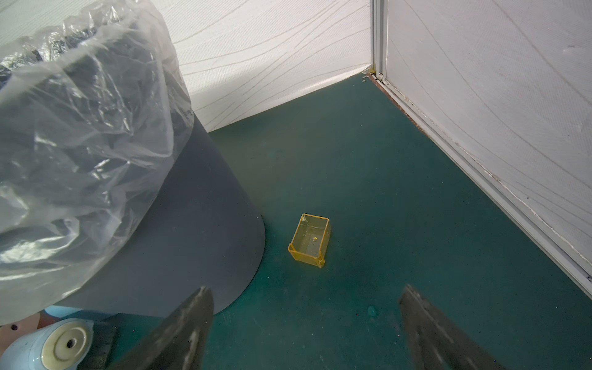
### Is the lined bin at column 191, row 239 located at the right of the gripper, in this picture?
No.

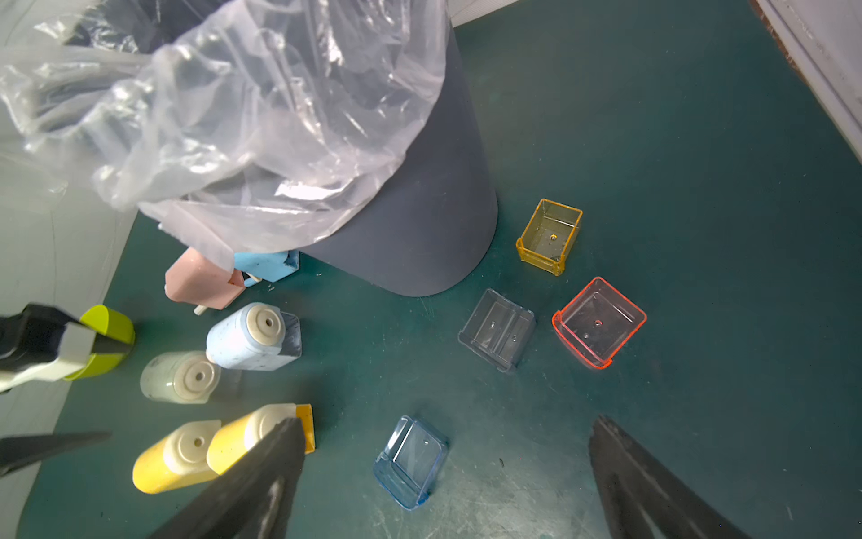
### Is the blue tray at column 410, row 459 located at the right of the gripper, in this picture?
No.

